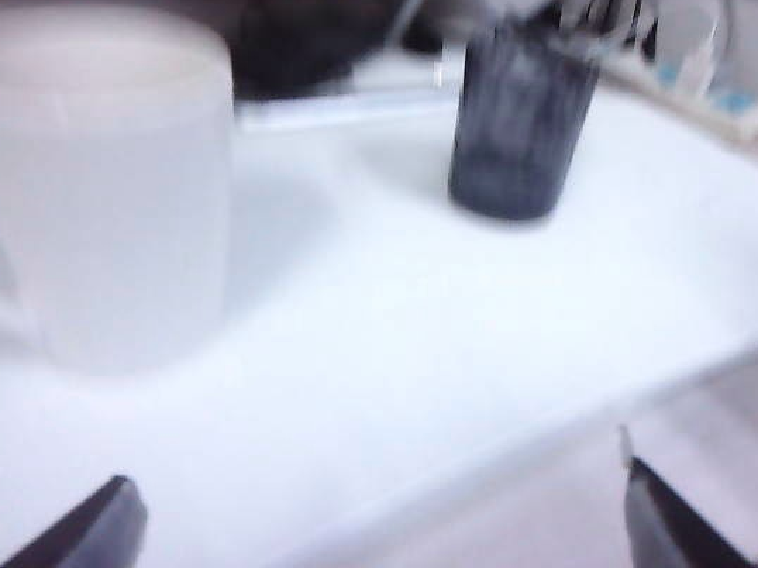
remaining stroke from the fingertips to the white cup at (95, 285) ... 117mm
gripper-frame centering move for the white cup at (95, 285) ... 109mm left / 43mm down
